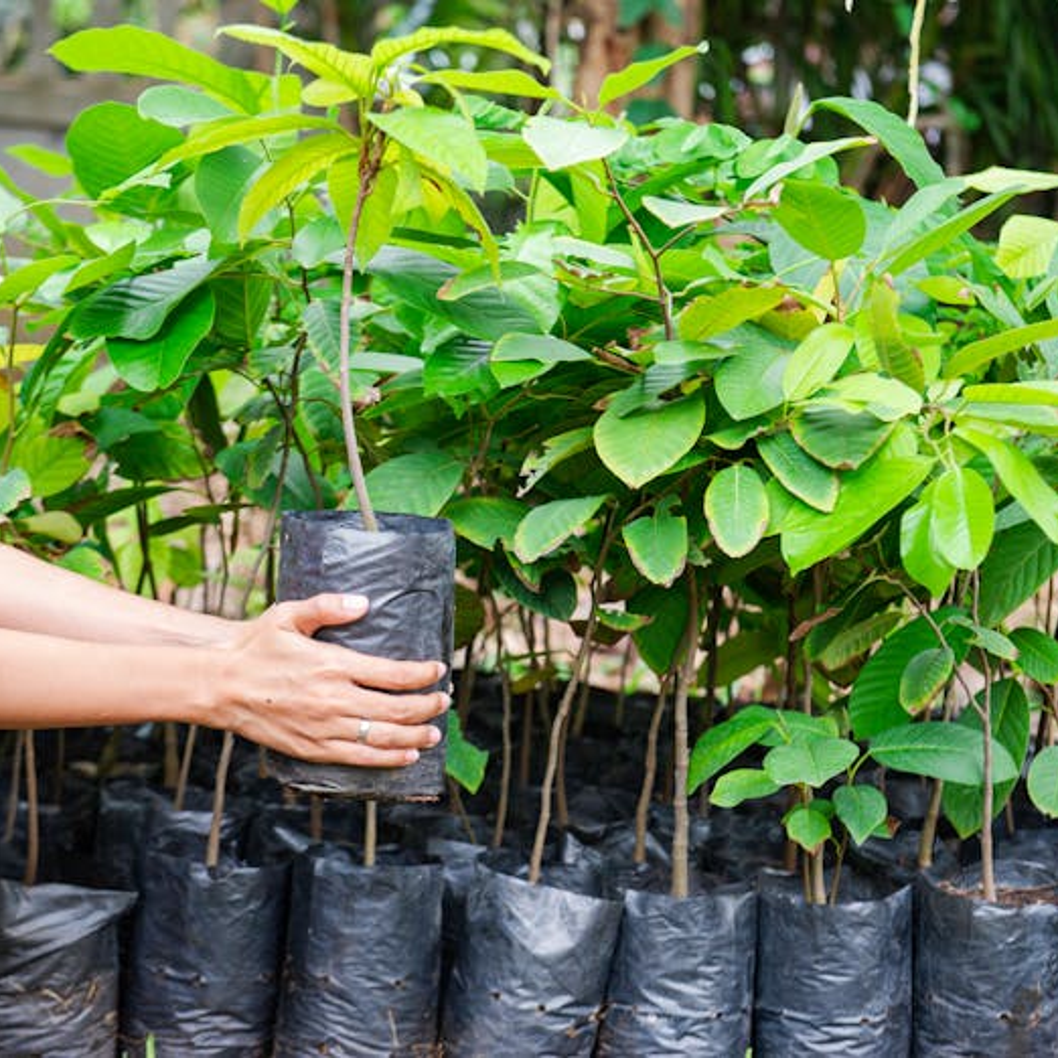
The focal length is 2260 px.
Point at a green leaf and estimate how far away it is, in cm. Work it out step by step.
Position in the image: (159, 63)
Opposite edges: (57, 41), (266, 90)
Apparent size = √((266 - 57)² + (90 - 41)²) = 215 px
True size ≈ 15.2 cm
Distance = focal length × true size / apparent size = 2260 × 15.2 / 215 = 159.8 cm
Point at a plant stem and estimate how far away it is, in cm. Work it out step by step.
Position in the image: (345, 329)
Opposite edges: (361, 122), (365, 527)
Apparent size = √((365 - 361)² + (527 - 122)²) = 405 px
True size ≈ 27.4 cm
Distance = focal length × true size / apparent size = 2260 × 27.4 / 405 = 152.9 cm
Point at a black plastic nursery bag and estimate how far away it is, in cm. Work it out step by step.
Position in the image: (382, 631)
Opposite edges: (378, 799), (380, 515)
Apparent size = √((380 - 378)² + (799 - 515)²) = 284 px
True size ≈ 19.7 cm
Distance = focal length × true size / apparent size = 2260 × 19.7 / 284 = 156.8 cm
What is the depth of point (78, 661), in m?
1.550
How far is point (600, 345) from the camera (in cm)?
179.2
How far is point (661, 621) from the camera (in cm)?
195.6
